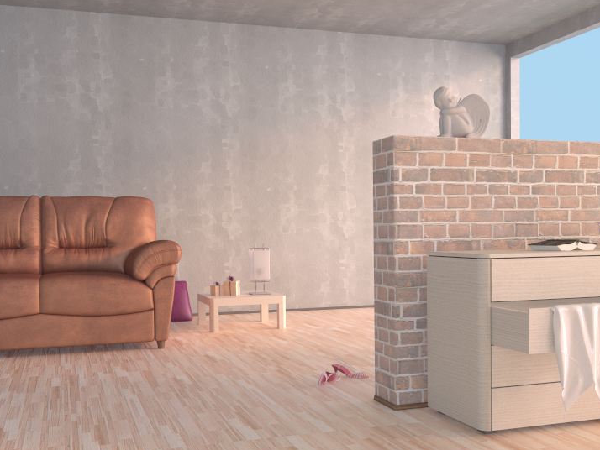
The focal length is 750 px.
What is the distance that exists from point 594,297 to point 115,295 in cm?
271

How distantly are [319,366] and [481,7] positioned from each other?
3585 millimetres

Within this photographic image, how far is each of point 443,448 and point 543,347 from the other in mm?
447

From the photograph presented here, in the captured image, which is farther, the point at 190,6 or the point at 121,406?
the point at 190,6

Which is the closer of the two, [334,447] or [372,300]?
[334,447]

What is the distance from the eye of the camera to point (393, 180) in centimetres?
285

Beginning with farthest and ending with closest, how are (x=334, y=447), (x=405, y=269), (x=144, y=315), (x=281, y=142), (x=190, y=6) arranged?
1. (x=281, y=142)
2. (x=190, y=6)
3. (x=144, y=315)
4. (x=405, y=269)
5. (x=334, y=447)

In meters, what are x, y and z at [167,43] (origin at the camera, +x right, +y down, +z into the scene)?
(-1.09, -1.50, 6.24)

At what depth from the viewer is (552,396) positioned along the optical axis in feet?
8.27

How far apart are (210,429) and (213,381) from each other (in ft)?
2.81

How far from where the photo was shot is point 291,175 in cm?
655

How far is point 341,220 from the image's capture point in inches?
263

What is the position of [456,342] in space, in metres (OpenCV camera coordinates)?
(0.55, 0.41, 2.60)

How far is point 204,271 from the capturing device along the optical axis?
6.30m

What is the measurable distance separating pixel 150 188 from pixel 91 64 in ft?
3.55

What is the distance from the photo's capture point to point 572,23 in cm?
627

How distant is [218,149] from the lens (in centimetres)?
636

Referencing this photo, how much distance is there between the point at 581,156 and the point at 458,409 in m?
1.24

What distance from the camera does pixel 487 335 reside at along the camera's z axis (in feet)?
8.04

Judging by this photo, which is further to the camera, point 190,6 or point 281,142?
point 281,142

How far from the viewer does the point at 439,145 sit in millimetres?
2912

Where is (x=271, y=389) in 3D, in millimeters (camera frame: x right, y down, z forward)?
(-124, 726, 3250)

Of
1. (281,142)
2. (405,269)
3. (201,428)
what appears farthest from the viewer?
(281,142)
